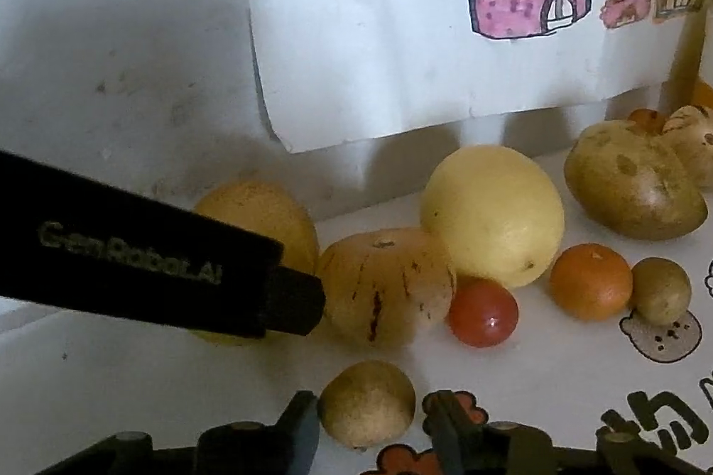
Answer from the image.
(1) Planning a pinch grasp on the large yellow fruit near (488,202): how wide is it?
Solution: 5.5 cm.
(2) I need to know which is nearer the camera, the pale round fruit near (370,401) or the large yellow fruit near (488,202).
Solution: The pale round fruit.
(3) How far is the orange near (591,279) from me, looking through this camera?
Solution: 19.0 cm.
